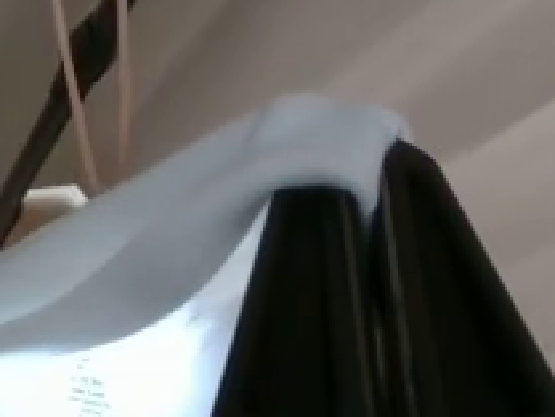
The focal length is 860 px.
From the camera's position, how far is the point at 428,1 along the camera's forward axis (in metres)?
0.72

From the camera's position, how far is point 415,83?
2.828ft

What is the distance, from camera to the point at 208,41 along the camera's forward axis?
979 mm

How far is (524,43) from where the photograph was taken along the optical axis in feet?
2.47

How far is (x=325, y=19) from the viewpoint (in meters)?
0.81

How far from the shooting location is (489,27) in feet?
2.48

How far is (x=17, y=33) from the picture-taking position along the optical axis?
1077 millimetres

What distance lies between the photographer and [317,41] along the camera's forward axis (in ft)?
2.74
